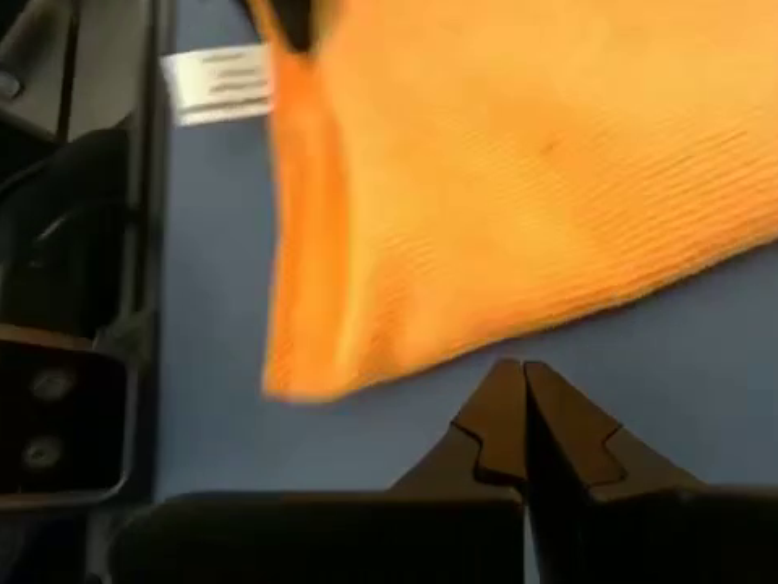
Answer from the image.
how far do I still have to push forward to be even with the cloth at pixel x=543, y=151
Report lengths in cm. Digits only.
4.9

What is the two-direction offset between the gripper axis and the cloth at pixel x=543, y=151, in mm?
11 right, then 42 up

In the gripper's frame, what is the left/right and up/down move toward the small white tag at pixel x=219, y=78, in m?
0.093 left, then 0.062 up

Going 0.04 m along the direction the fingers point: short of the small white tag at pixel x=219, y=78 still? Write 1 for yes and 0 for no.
1

